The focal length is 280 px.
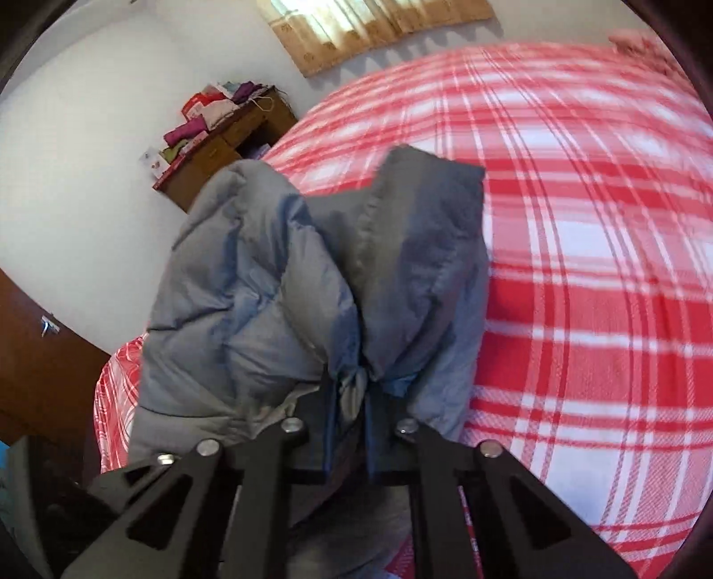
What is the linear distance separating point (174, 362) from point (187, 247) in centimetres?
6.6

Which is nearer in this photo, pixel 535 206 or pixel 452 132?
pixel 535 206

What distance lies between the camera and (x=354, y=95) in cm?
68.7

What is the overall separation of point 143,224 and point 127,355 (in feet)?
5.24

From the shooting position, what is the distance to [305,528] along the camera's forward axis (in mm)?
109

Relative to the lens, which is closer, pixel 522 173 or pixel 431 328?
pixel 431 328

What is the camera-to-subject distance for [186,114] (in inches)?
61.23

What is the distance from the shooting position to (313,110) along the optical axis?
32.91 inches

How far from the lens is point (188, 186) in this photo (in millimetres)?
1471

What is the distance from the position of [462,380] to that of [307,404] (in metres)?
0.07

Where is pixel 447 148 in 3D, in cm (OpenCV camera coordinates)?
(11.9, -18.5, 27.3)

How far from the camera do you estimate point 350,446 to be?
0.344 feet

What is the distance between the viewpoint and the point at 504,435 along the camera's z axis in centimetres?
11.3

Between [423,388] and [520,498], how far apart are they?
0.07 metres

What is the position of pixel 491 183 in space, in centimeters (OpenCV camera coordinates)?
(13.3, -11.1, 21.0)

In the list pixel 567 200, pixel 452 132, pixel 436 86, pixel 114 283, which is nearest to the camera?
pixel 567 200

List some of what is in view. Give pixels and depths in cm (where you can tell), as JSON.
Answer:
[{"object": "dark wooden door", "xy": [40, 370]}, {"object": "wooden desk", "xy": [222, 150], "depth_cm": 142.3}, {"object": "jacket", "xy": [249, 290], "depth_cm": 13.3}, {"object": "bed", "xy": [579, 267], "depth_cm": 13.1}]

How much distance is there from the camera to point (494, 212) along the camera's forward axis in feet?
0.63
